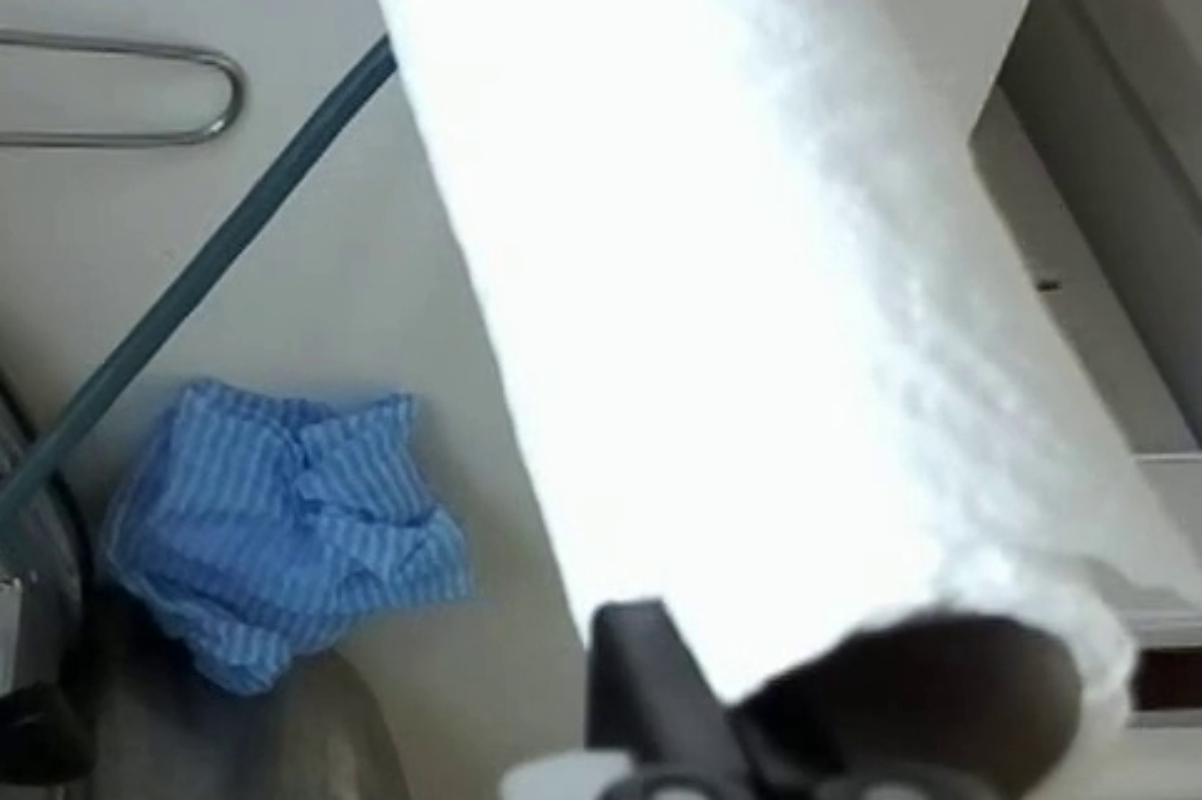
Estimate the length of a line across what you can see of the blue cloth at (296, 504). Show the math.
Physical size: about 11.2 cm
Endpoints: (122, 585), (407, 453)
Size in pixels = sqrt((407 - 122)^2 + (585 - 453)^2) = 314 px
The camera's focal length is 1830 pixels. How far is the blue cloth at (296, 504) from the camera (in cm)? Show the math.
Depth = focal length * physical size / size in pixels = 1830 * 11.2 / 314 = 65.3 cm
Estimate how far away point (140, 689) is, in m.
0.655
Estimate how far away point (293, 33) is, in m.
0.520
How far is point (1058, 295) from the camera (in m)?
1.239
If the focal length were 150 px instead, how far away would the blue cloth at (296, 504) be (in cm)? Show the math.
Depth = focal length * physical size / size in pixels = 150 * 11.2 / 314 = 5.4 cm
